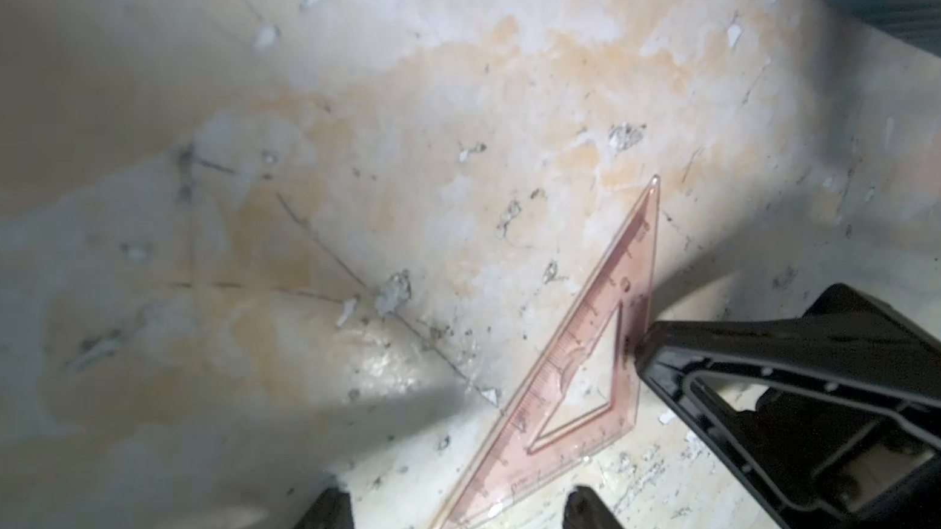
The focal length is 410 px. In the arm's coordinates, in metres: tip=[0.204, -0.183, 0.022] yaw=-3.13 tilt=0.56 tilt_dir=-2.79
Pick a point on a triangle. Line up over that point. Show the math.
Triangle: at (537, 445)
Spot straight below the gripper: (436, 464)
Offset right in the image ≈ 0.034 m
Offset up in the image ≈ -0.007 m, after correcting for the viewing angle (in raw pixels, the point is above the landing spot)
Image right, in the arm's axes = (cos(yaw), sin(yaw)) = (cos(-3.13), sin(-3.13)) = (-1.000, -0.012)
Image up, in the arm's axes = (-sin(yaw), cos(yaw)) = (0.012, -1.000)
Move = offset right × image right + offset up × image up = 0.034 × (-1.000, -0.012) + (-0.007) × (0.012, -1.000) = (-0.034, 0.007) m
Goal = tip + move = (0.204, -0.183) + (-0.034, 0.007) = (0.170, -0.176) m
Distance to move = √((-0.034)² + 0.007²) = 0.035 m
Lined up already (within 0.02 m)? 0.035 ≥ 0.02, so no
